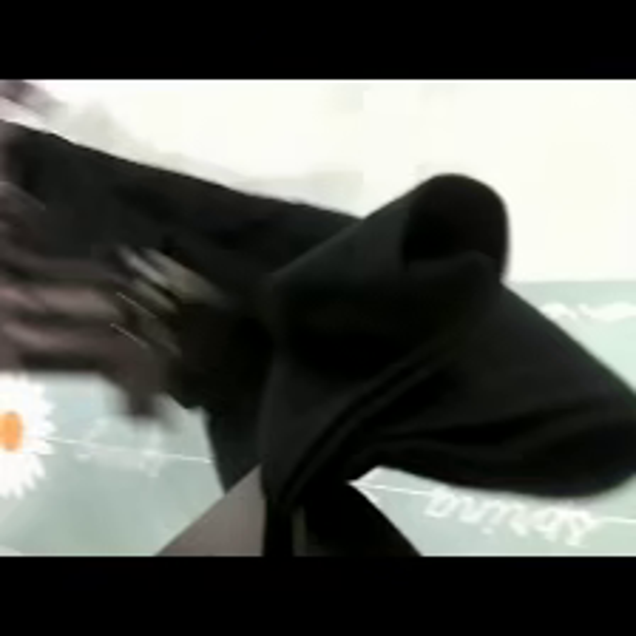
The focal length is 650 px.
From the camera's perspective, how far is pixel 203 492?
50.0cm

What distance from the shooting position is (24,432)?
0.608m

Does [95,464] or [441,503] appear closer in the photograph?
[441,503]

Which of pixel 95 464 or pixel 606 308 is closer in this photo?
pixel 606 308

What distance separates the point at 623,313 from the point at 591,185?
7.5 cm

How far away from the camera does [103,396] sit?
55.8cm

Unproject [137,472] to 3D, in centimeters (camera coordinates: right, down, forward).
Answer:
(-11.4, 9.8, 53.5)

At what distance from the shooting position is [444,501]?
0.406 metres

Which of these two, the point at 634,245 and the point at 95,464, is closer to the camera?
the point at 634,245

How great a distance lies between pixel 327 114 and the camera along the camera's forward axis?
0.456 metres

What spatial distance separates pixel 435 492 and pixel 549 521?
6.7cm

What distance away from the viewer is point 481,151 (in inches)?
15.84

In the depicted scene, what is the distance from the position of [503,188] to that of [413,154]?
0.064 metres

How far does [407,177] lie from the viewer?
16.78 inches

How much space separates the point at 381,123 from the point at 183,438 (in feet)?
0.901

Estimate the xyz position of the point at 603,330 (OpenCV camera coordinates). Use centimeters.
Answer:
(18.3, -1.3, 36.4)

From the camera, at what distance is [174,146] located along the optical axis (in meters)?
0.521

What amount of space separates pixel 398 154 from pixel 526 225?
0.097 meters

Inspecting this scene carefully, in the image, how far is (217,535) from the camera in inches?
5.51

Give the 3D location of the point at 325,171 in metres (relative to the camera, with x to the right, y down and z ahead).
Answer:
(0.034, -0.127, 0.456)

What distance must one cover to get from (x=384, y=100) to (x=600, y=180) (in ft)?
0.482
